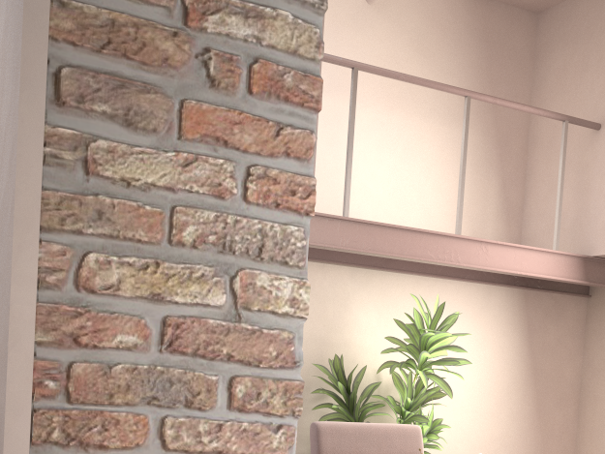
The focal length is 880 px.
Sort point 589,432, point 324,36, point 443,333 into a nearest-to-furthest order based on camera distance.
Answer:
point 443,333
point 324,36
point 589,432

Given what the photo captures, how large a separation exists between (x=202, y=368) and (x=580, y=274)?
18.5 ft

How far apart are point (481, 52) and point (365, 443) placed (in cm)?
349

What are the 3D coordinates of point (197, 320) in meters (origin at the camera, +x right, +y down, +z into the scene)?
(-0.16, 0.14, 1.31)

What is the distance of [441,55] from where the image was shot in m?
7.14

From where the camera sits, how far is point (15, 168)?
1.23 metres

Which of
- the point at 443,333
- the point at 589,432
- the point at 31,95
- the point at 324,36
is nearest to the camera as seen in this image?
the point at 31,95

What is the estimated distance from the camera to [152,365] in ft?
4.18

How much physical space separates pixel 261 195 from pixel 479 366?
19.1ft

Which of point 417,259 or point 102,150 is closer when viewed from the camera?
point 102,150

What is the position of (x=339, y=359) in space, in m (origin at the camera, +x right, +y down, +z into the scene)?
(0.25, 0.89, 5.90)

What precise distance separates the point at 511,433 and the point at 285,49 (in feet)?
20.0

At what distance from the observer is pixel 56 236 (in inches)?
49.0

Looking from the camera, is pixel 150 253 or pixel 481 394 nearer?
pixel 150 253

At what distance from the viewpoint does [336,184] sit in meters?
6.61

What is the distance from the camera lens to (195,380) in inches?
51.0

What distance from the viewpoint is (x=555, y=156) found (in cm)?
711

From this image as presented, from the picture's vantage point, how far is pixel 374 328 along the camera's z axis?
6.50m

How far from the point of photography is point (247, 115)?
139 centimetres

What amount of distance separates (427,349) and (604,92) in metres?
2.39

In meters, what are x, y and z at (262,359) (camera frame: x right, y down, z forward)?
(-0.06, 0.20, 1.35)

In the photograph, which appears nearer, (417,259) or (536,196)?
(417,259)

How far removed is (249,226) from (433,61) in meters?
5.97
